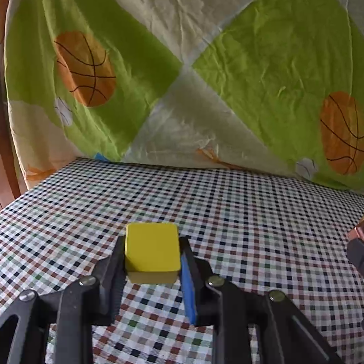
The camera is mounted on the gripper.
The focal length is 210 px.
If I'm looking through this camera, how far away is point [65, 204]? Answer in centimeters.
The camera is 27.5 centimeters from point [65, 204].
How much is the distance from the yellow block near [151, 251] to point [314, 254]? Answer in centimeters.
22.9 centimeters
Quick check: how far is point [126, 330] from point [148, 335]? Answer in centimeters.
Approximately 1.8 centimeters.
